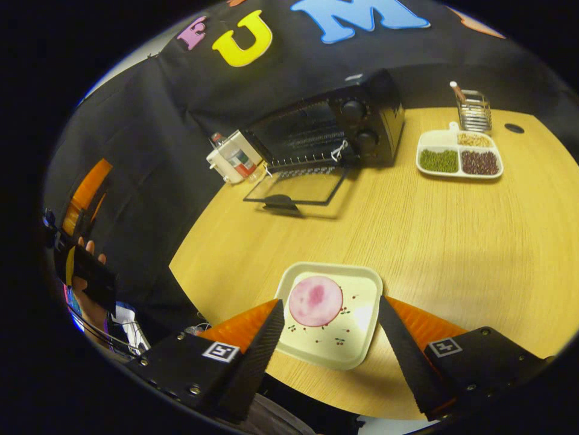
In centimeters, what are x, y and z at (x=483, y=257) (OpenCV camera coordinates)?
(20.5, 4.9, 12.4)

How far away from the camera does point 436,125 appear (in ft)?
0.965

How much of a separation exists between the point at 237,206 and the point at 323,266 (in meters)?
0.399

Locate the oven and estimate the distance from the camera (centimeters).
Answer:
[332,130], 41.6 centimeters

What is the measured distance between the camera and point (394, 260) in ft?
0.660

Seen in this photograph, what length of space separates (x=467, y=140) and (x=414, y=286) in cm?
30.8

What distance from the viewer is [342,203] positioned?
32.0 centimetres

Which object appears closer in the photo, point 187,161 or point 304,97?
point 304,97

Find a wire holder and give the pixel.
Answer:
[474,110]

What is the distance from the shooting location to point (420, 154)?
262 mm

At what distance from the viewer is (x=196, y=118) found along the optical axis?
832mm

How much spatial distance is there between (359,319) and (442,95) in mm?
610

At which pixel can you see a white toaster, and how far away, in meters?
(224, 157), 0.570 meters

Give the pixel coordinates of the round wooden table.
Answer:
(484, 242)

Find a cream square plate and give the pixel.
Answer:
[356, 344]

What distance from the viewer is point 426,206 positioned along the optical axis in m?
0.213

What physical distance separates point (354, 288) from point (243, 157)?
53.9 centimetres

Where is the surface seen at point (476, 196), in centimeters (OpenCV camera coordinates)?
(24.6, -3.6, 16.5)

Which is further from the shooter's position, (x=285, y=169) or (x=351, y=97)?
(x=285, y=169)

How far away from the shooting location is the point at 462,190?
18.6 cm

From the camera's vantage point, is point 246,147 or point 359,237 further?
point 246,147

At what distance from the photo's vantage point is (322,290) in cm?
23.1
